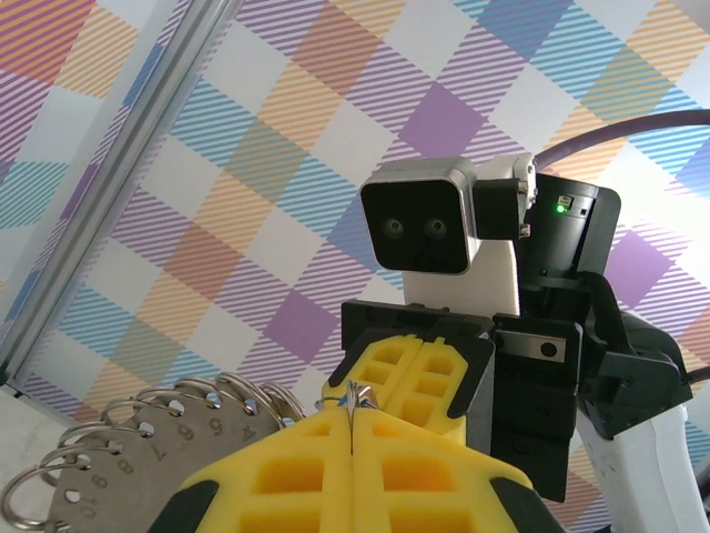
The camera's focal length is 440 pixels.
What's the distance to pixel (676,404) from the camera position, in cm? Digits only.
24.4

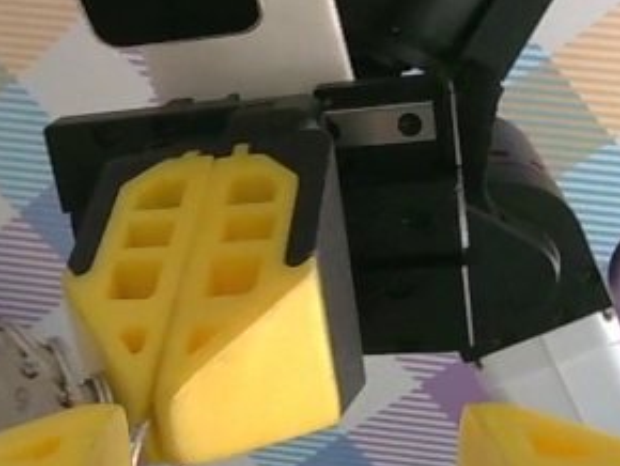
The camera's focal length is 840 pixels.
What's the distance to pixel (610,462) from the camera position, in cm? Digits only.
7.8

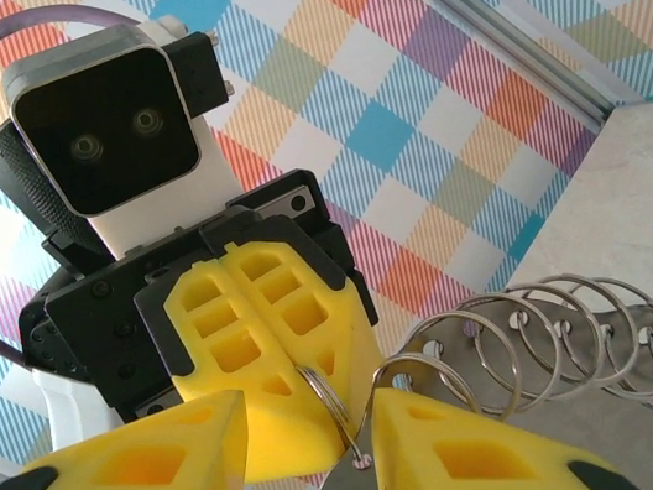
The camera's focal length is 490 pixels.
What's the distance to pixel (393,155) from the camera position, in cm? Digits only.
79.5

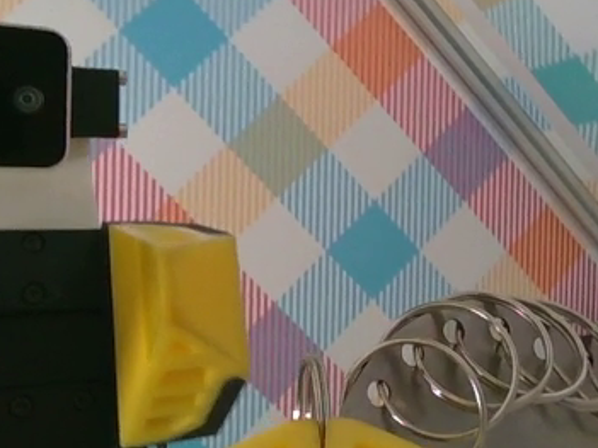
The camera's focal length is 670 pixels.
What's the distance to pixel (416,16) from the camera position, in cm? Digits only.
80.8

